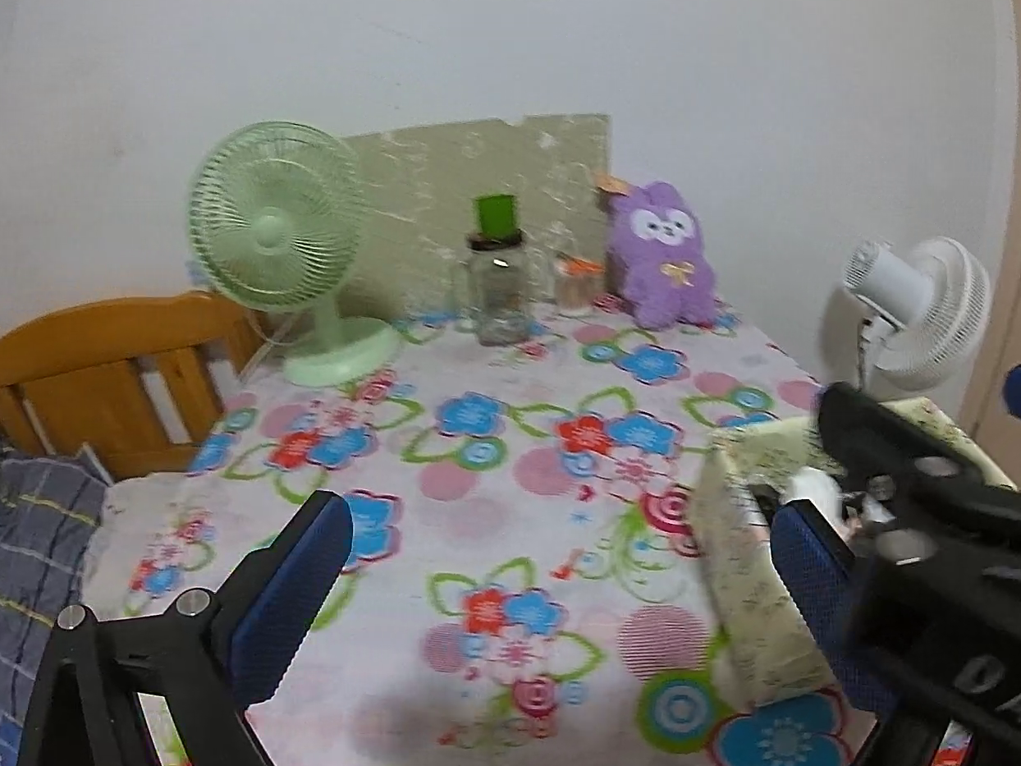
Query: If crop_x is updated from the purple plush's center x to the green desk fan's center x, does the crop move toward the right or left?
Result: left
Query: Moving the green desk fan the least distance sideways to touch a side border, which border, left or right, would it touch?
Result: left
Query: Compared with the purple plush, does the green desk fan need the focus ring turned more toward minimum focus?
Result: yes
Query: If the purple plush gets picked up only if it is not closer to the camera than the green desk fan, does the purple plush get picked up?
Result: yes
